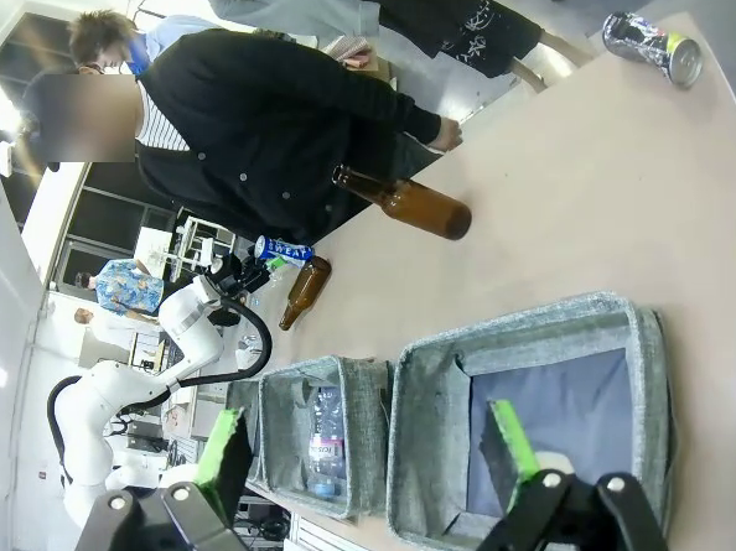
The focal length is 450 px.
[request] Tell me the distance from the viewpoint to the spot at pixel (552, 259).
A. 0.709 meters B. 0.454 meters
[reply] B
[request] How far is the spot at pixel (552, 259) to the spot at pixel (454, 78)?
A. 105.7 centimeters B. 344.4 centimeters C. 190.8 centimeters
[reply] C
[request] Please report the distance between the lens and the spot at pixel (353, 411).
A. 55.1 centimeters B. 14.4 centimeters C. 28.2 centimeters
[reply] A
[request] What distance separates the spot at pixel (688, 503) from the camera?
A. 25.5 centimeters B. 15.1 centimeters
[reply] A
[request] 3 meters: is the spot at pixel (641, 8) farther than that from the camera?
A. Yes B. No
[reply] B
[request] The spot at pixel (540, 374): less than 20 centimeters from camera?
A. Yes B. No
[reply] B
